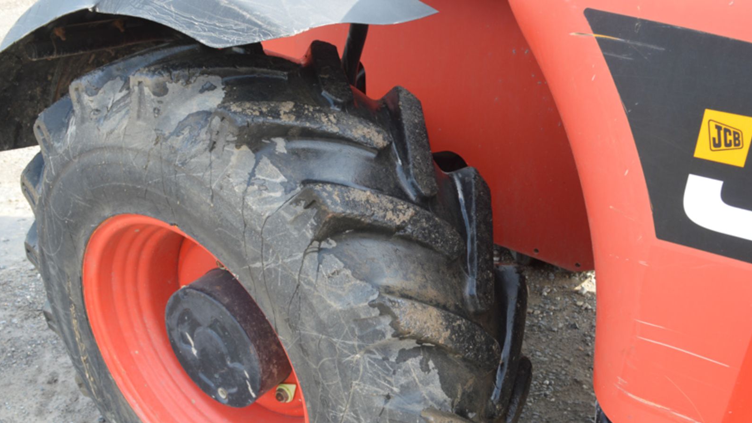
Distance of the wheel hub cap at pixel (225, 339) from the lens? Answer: approximately 1906 mm
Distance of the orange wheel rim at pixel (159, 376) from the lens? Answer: approximately 2193 mm
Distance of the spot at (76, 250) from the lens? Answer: approximately 1985 mm
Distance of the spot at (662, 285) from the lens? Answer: approximately 1387 mm
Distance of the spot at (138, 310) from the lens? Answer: approximately 2169 mm
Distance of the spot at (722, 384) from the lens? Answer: approximately 1395 mm
